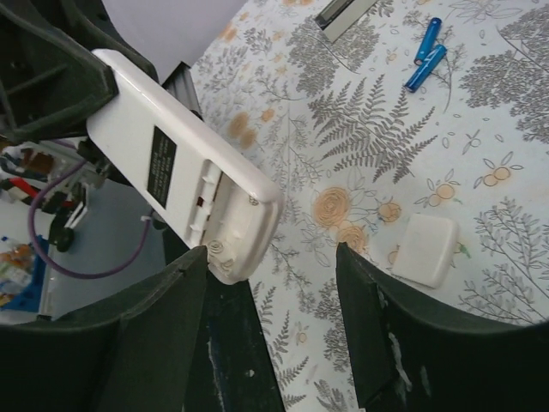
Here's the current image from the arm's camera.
Looking at this frame, how far are the fingertips from the black label at [163, 152]? Round it. Answer: About 6 cm.
Compared with the jaws, is the blue battery at [435, 56] on the left or the right? Answer: Right.
Would the gripper still be short of the blue battery at [435, 56] after advancing 8.6 cm in the direction it points? Answer: Yes.
